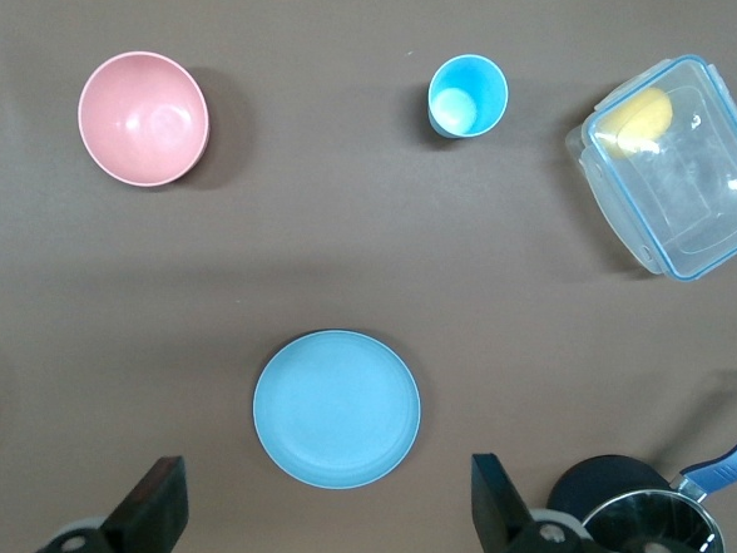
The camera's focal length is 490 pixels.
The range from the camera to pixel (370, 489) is 0.610 meters.
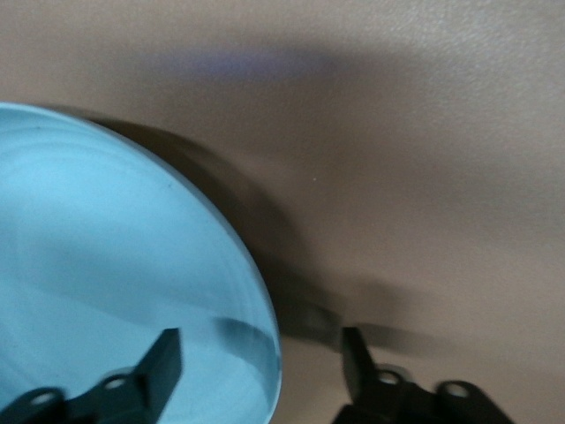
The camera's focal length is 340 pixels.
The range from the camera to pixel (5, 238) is 0.173 meters.
